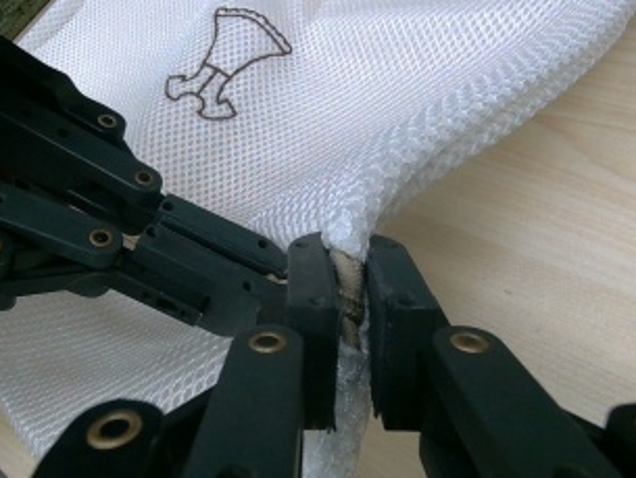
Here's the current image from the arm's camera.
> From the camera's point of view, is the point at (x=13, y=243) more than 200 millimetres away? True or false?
false
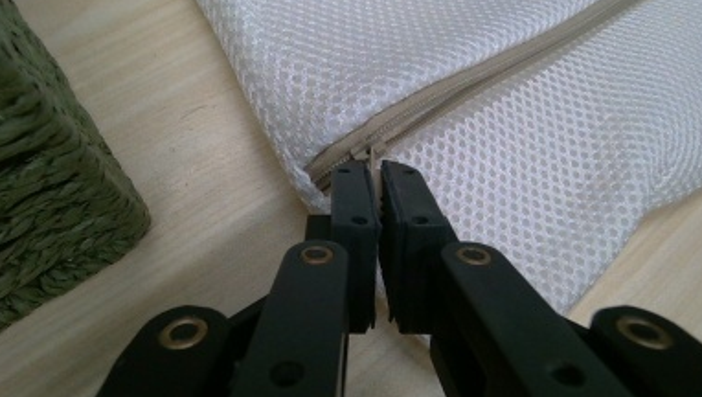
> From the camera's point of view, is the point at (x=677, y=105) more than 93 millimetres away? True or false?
true
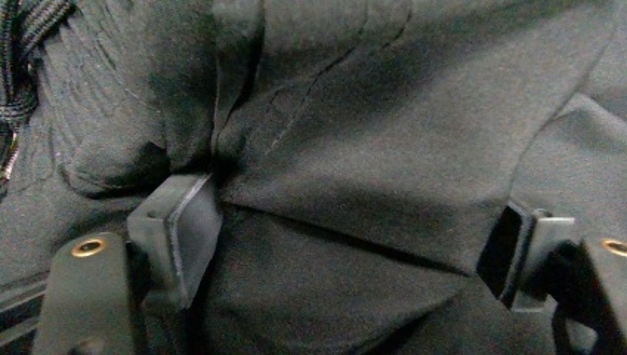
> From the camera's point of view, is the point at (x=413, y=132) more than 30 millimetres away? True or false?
true
